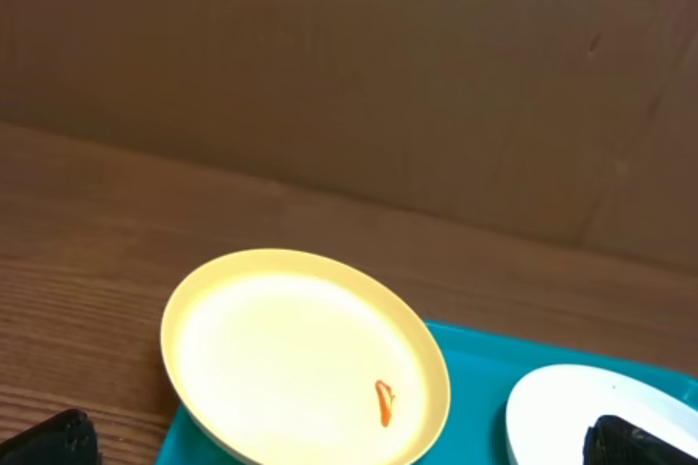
Query: Suppose the photo fades out column by column, beginning on the right. Is the white plate at pixel (566, 395) gone before the middle of the picture?
Result: yes
Query: Suppose the left side of the image were blacked out. Would the part of the white plate at pixel (566, 395) be hidden?
Result: no
